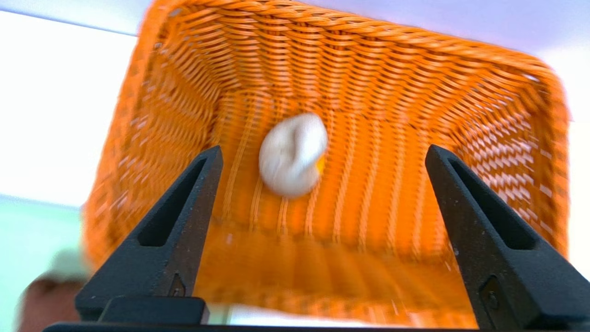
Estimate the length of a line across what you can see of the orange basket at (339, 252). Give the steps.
Real span ≈ 29.2 cm
Edge pixels: (109, 133), (567, 192)
Span in the image = √((567 - 109)² + (192 - 133)²) = 462 px
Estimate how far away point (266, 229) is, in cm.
24.8
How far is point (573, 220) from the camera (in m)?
0.295
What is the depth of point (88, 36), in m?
0.288
